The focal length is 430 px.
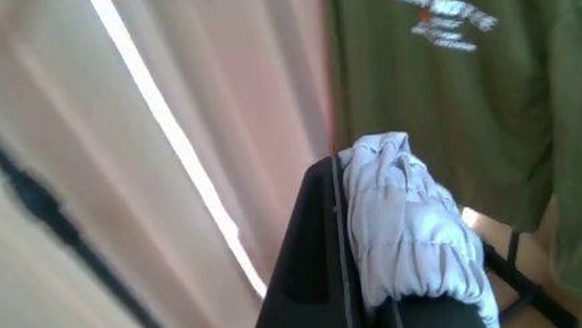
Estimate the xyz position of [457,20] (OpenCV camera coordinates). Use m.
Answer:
(0.209, -0.180, 0.542)

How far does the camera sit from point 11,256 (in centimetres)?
65.9

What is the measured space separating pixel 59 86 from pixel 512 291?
111.9 centimetres

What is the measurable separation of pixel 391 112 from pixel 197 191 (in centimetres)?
34.0

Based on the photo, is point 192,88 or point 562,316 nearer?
point 192,88

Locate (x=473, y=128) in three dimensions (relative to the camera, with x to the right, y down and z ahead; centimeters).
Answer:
(26.7, -5.3, 62.6)

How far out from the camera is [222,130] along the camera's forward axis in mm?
699

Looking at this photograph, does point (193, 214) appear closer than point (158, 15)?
No

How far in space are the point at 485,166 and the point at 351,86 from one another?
0.248 m

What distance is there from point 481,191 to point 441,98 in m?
0.184

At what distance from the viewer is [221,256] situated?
32.23 inches

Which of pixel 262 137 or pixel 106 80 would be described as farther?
pixel 262 137

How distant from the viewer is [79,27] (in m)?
0.521

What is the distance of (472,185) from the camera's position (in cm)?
70.3

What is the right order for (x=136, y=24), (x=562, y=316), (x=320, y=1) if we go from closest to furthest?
(x=136, y=24), (x=320, y=1), (x=562, y=316)

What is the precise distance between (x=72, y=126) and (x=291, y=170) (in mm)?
372

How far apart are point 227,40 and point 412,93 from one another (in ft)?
0.941

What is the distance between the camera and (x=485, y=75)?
56.9 centimetres

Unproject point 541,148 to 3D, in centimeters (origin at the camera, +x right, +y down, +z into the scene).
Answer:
(35.7, -2.3, 60.1)

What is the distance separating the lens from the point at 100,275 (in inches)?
19.16

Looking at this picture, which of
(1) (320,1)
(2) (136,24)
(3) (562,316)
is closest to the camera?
(2) (136,24)

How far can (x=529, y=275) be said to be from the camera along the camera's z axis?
1086 millimetres

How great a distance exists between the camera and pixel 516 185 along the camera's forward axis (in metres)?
0.654
